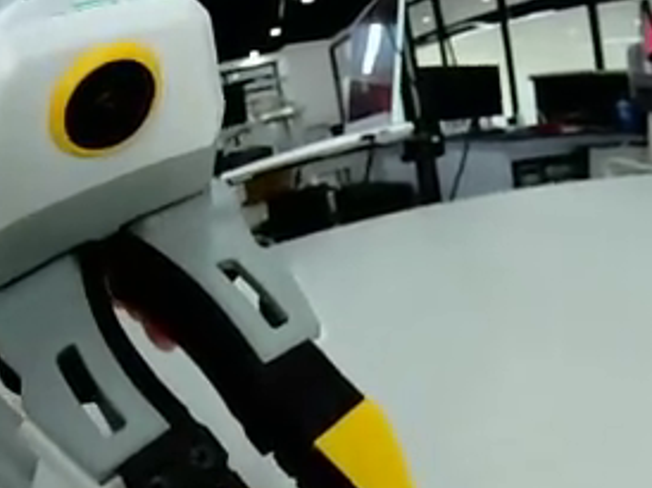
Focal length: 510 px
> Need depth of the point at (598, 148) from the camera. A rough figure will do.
79 in
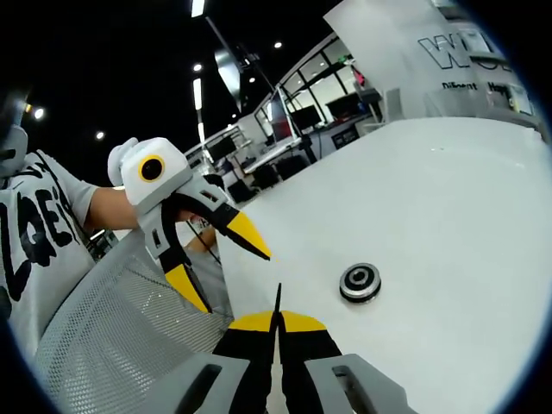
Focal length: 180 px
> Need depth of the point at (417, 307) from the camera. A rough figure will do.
5 in
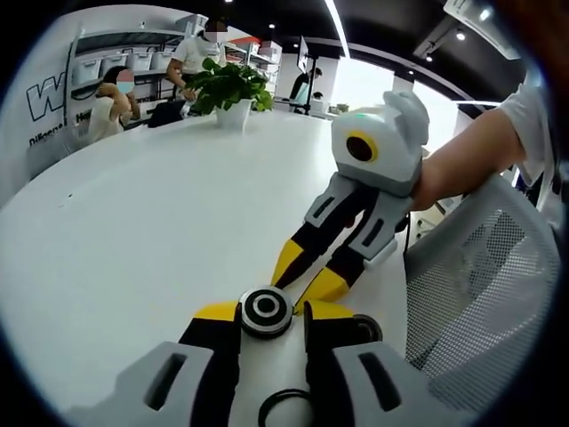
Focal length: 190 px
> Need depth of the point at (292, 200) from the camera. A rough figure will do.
12 in
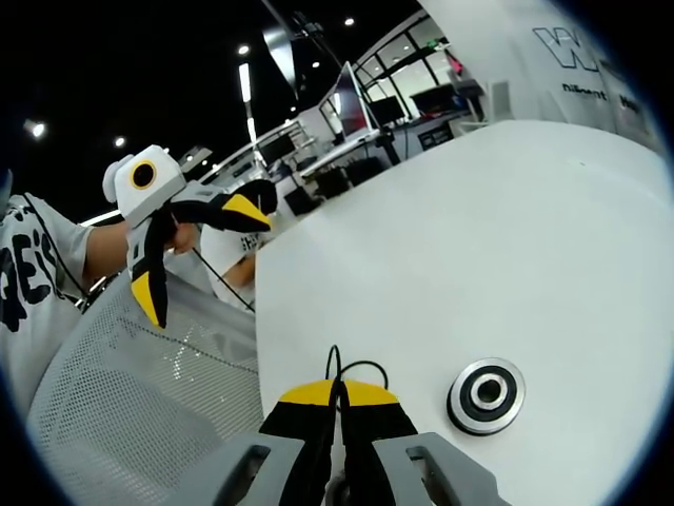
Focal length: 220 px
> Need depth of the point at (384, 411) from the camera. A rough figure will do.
3 in
